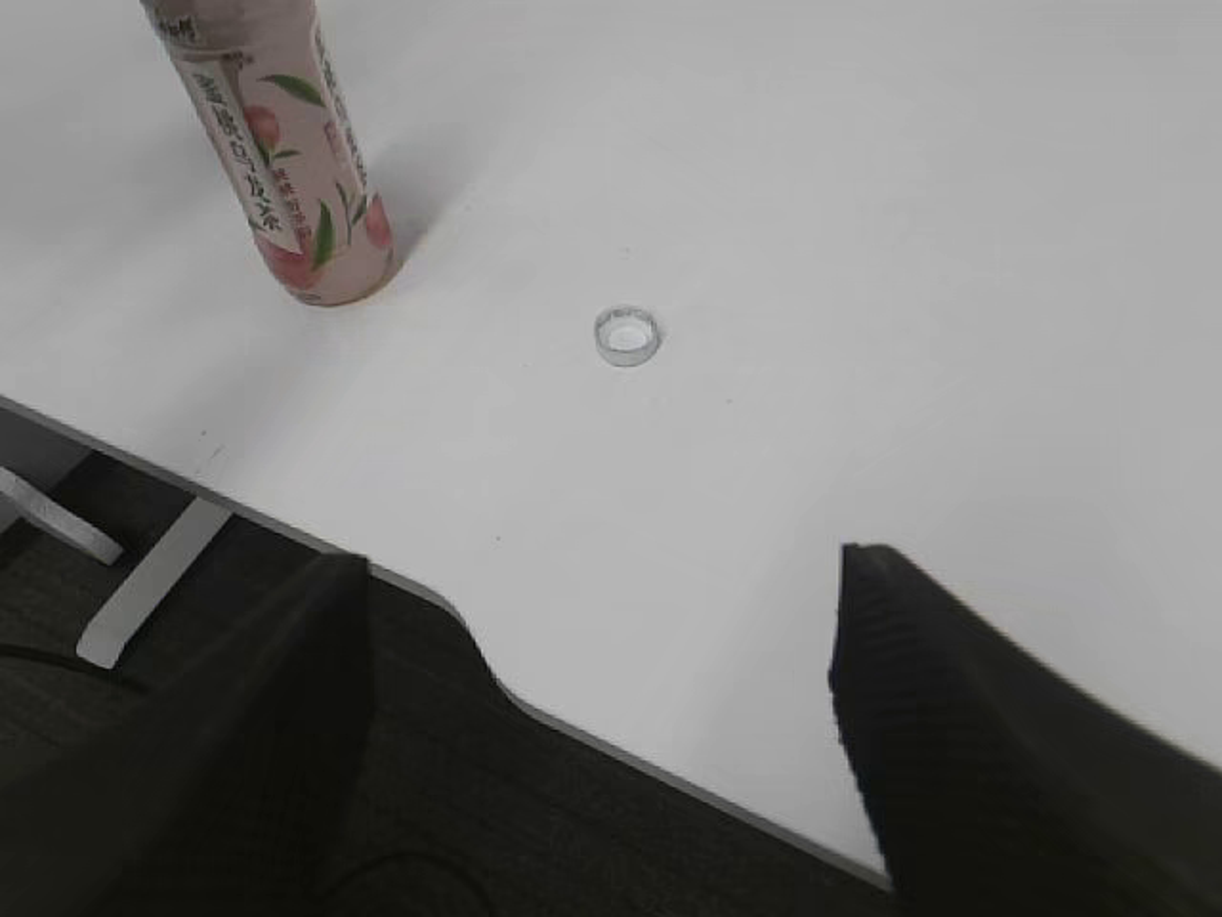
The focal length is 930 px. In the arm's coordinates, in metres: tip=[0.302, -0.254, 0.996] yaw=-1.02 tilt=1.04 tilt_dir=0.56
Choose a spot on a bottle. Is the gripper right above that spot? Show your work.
Bottle: pixel (252, 62)
Going straight down, the gripper lands at: (607, 902)
Error right in the image ≈ -0.126 m
Error up in the image ≈ 0.264 m
Image right, in the arm's axes = (cos(yaw), sin(yaw)) = (cos(-1.02), sin(-1.02)) = (0.523, -0.852)
Image up, in the arm's axes = (-sin(yaw), cos(yaw)) = (0.852, 0.523)
Move = error right × image right + error up × image up = -0.126 × (0.523, -0.852) + 0.264 × (0.852, 0.523) = (0.159, 0.245) m
Goal = tip + move = (0.302, -0.254) + (0.159, 0.245) = (0.461, -0.009) m
Length of the move = √(0.159² + 0.245²) = 0.292 m
Lined up (within 0.02 m)? 0.292 ≥ 0.02, so no
